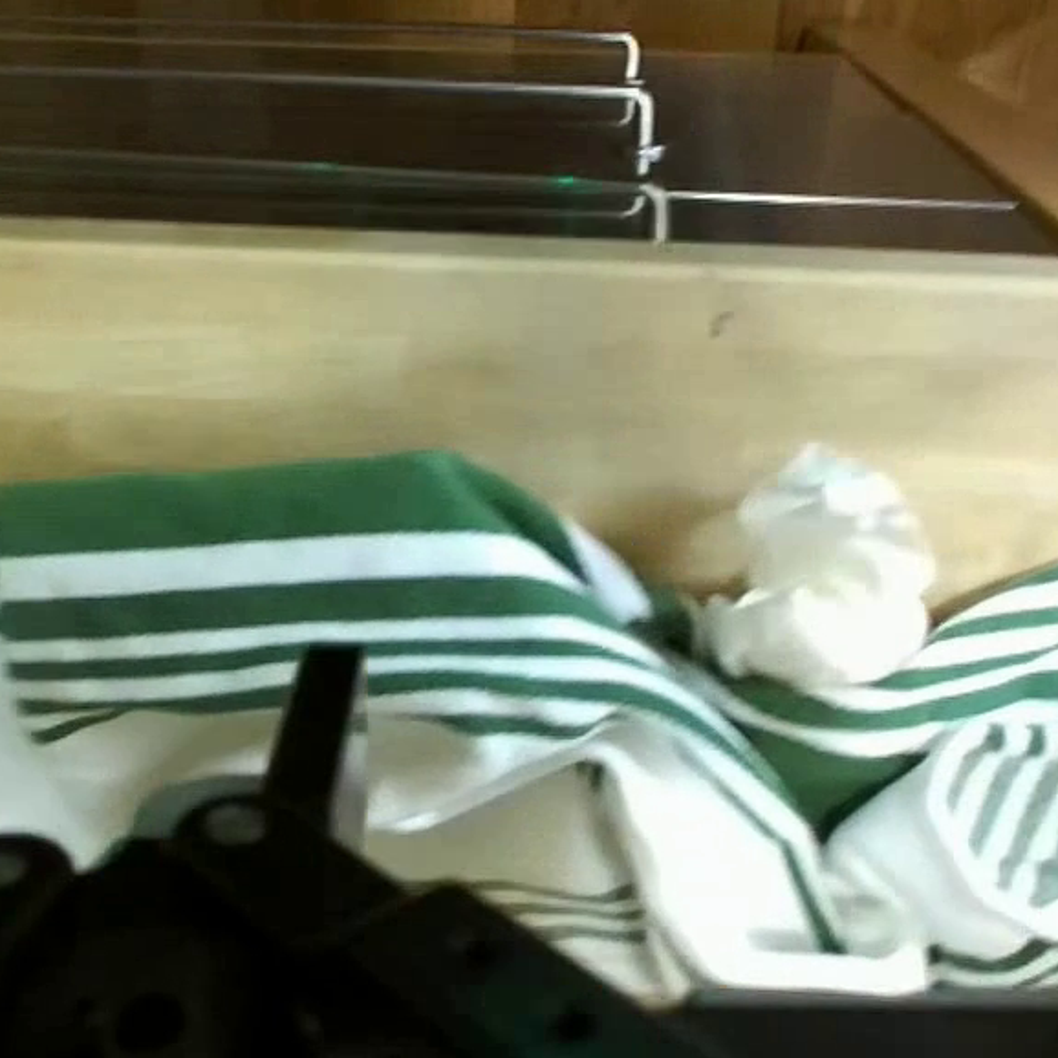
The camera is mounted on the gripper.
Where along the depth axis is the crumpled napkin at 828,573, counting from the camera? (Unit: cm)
37.1cm
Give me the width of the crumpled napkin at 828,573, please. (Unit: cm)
5.7cm
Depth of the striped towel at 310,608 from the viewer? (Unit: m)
0.366m
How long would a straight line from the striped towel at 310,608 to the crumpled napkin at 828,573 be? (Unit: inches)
5.6in
